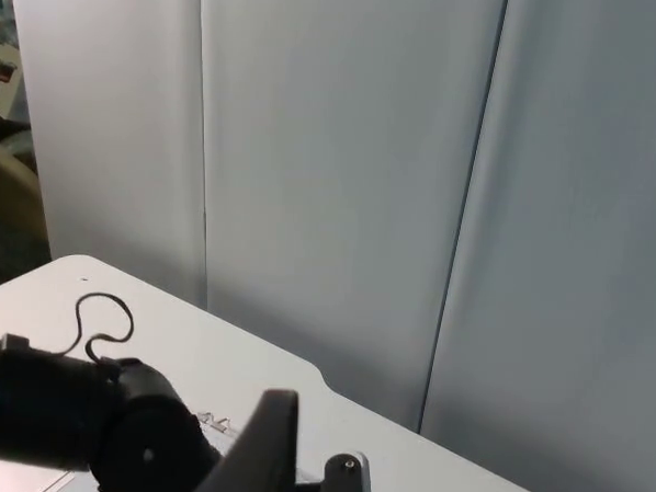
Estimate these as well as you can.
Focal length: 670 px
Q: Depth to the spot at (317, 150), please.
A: Around 809 mm
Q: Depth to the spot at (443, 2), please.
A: Around 653 mm
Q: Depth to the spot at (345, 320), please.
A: Around 896 mm
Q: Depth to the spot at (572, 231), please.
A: Around 668 mm
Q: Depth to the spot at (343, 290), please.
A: Around 876 mm
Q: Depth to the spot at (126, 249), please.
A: Around 1115 mm
